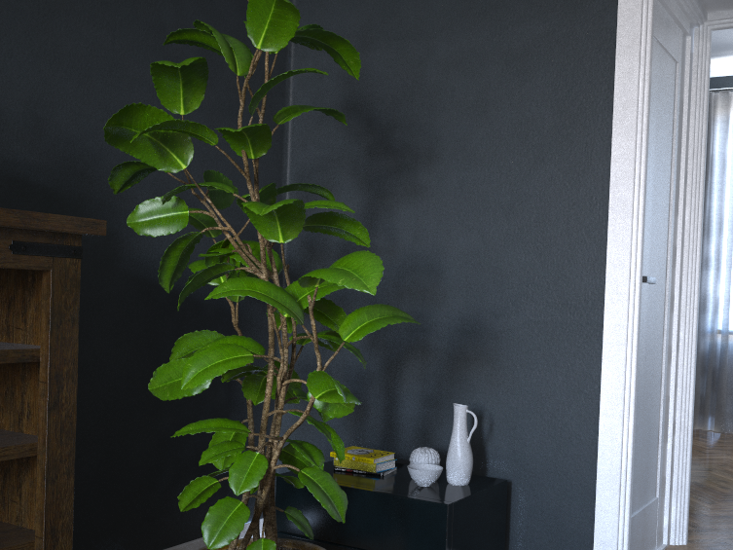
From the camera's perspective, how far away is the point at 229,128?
209 centimetres

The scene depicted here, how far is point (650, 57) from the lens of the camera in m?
2.81

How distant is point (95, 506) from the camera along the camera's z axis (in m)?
2.78

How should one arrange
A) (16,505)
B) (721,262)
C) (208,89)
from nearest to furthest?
1. (16,505)
2. (208,89)
3. (721,262)

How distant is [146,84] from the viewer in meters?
2.94

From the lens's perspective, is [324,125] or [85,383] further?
[324,125]

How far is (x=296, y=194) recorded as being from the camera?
356cm

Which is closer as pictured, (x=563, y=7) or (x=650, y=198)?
(x=563, y=7)

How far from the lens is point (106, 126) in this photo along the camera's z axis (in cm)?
210

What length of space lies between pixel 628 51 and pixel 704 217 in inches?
182

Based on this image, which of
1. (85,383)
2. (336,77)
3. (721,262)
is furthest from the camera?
(721,262)

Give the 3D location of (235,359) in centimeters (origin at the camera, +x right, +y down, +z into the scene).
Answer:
(-32, 21, 209)

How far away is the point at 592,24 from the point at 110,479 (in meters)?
2.20

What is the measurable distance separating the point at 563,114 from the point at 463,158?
39cm

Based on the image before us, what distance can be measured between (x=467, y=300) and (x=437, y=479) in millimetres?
682

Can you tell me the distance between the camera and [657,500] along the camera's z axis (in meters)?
3.43

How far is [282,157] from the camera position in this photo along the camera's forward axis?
3.57 meters

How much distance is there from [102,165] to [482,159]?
130 cm

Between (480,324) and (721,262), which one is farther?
(721,262)

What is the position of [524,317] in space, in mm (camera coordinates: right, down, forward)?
(553, 150, 3005)

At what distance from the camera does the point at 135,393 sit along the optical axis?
292 centimetres

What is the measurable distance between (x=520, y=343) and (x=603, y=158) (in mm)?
688

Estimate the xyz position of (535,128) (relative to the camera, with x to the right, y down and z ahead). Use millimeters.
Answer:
(589, -507, 3012)
